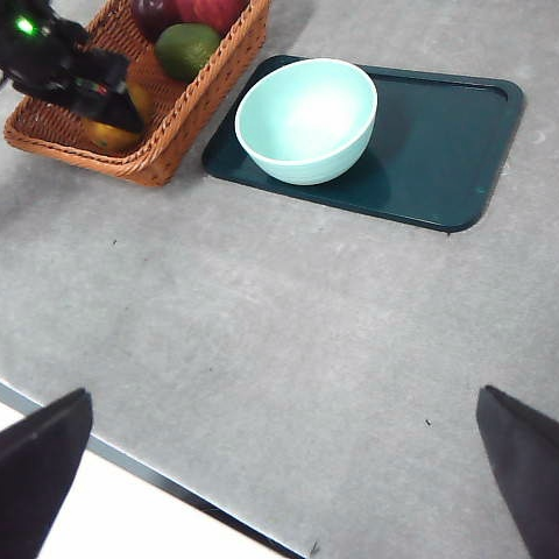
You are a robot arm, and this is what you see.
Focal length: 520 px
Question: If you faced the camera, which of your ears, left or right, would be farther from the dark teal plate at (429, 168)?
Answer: right

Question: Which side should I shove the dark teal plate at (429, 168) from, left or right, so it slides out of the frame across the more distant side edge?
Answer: right

